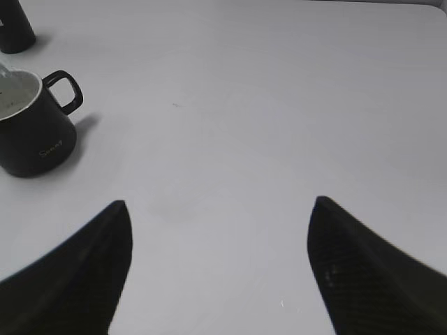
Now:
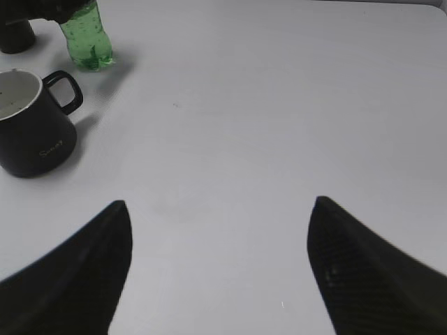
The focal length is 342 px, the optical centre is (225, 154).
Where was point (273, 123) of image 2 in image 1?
[273, 119]
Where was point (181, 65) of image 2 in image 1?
[181, 61]
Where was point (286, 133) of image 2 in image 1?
[286, 129]
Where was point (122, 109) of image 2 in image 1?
[122, 105]
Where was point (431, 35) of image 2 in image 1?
[432, 31]
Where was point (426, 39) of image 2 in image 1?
[426, 35]
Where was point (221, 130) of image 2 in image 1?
[221, 126]
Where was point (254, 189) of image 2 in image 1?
[254, 184]
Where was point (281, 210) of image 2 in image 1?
[281, 205]
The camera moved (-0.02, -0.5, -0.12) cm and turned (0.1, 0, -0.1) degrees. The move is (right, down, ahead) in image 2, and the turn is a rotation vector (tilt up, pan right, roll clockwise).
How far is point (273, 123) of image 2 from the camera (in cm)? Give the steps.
Same point in image 1: (273, 119)
Lens distortion: small
With the camera's turn undone = (273, 119) rotated by (-0.1, 0, 0.1) degrees = (273, 120)
Shift in y = 120 - 123 = -3 px, too small to triangulate
Estimated depth: about 44.2 cm
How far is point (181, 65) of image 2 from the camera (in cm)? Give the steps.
Same point in image 1: (181, 61)
Lens distortion: small
With the camera's turn undone = (181, 61) rotated by (-0.1, 0, 0.1) degrees = (181, 62)
Shift in y = 62 - 65 = -3 px, too small to triangulate
Estimated depth: about 52.1 cm
